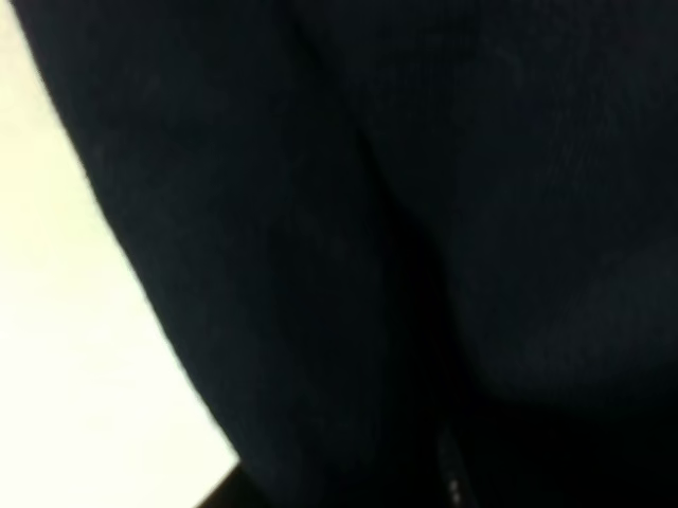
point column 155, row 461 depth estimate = 20 cm
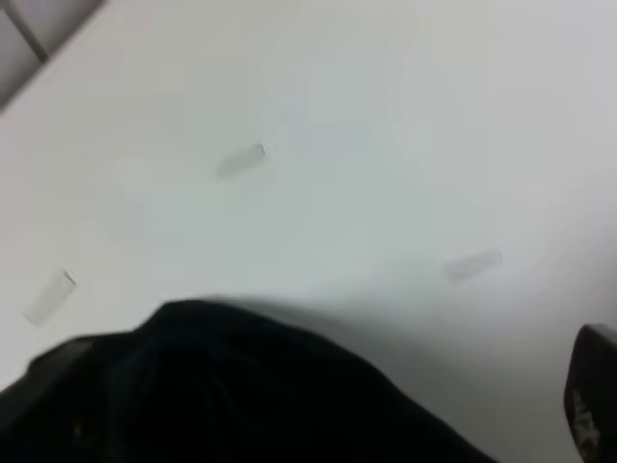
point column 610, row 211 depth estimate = 31 cm
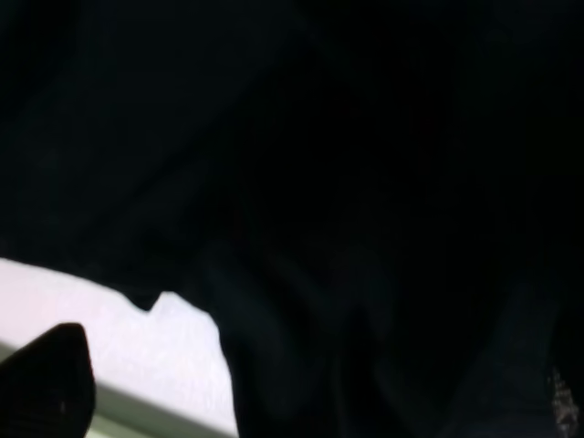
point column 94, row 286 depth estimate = 22 cm
